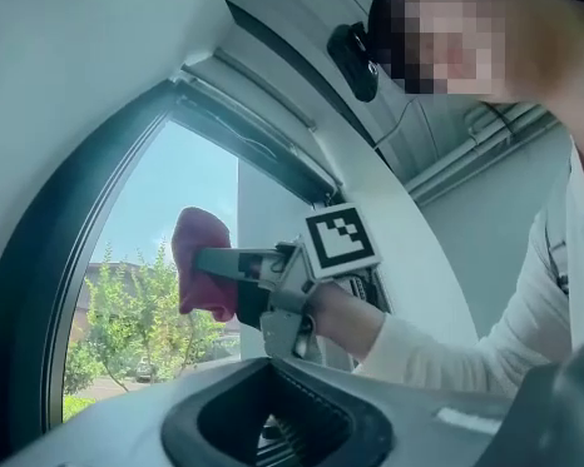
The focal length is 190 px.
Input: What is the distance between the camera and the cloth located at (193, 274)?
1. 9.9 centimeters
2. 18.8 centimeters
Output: 2
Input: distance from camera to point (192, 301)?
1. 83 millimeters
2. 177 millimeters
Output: 2
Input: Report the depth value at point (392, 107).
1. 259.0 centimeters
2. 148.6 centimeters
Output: 2
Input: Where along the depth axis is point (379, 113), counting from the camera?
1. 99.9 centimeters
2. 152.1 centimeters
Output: 2
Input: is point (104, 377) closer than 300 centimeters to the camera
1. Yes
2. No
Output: 1
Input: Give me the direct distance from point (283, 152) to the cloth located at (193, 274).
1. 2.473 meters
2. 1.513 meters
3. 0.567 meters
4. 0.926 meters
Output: 3
